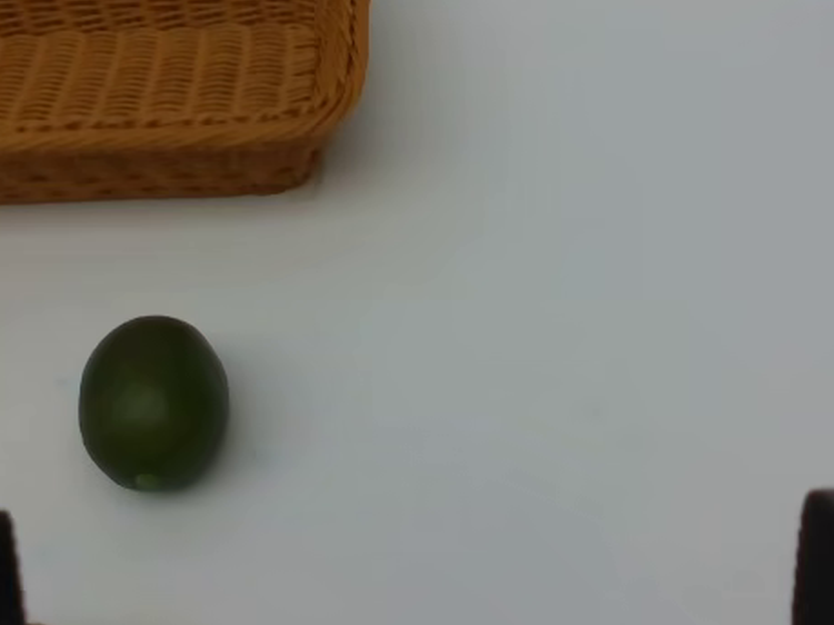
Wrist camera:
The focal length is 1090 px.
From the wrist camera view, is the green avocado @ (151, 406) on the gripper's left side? yes
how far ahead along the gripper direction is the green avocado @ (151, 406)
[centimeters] 26.1 centimetres
